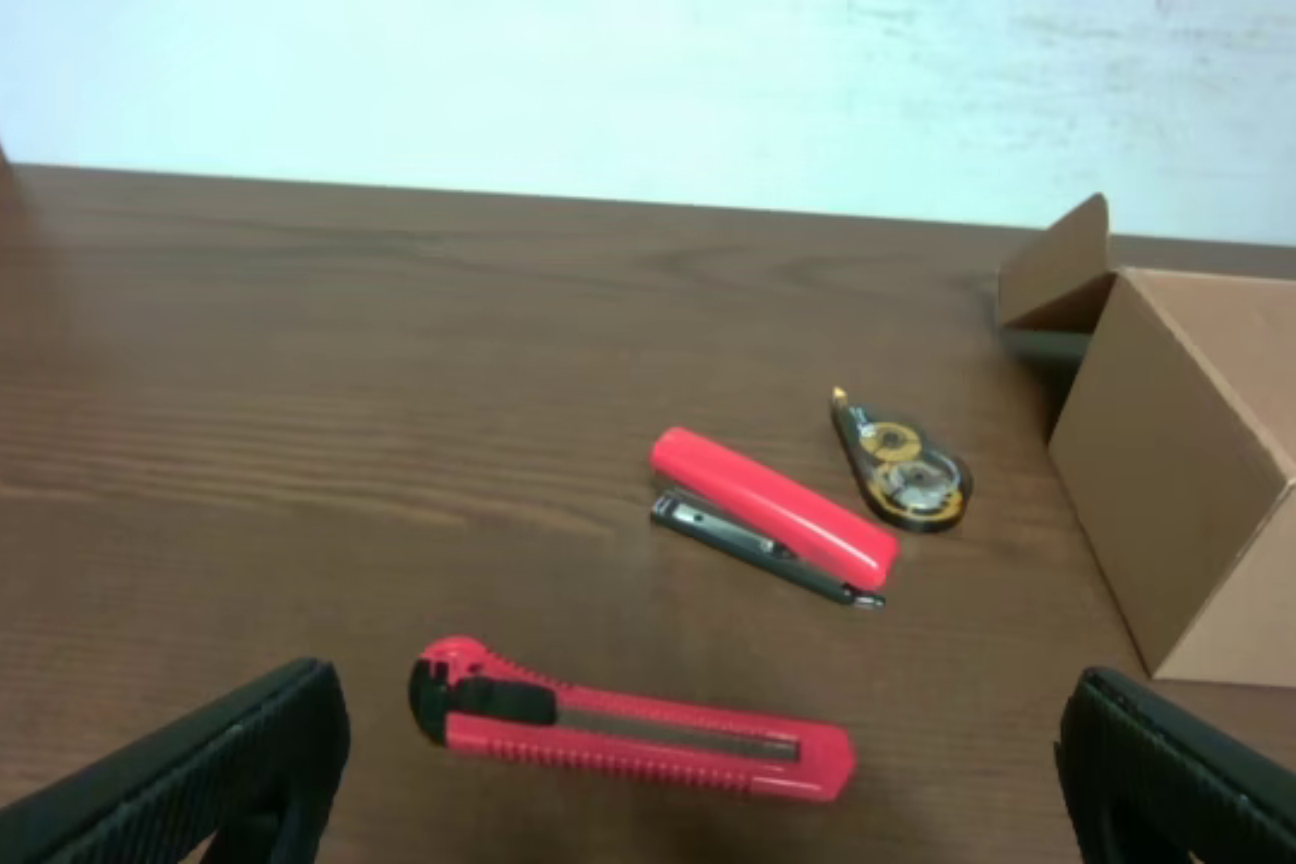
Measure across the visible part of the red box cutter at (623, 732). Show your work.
Physical size ≈ 14.2 cm
Edges: (410, 681), (842, 786)
Size in pixels = √((842 − 410)² + (786 − 681)²) = 445 px
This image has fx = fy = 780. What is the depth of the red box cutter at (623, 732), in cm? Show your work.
Distance = focal length × physical size / size in pixels = 780 × 14.2 / 445 = 24.9 cm
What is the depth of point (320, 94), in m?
0.555
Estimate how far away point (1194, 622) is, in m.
0.264
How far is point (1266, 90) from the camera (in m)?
0.530
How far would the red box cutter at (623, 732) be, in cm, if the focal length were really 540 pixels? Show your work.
Distance = focal length × physical size / size in pixels = 540 × 14.2 / 445 = 17.2 cm
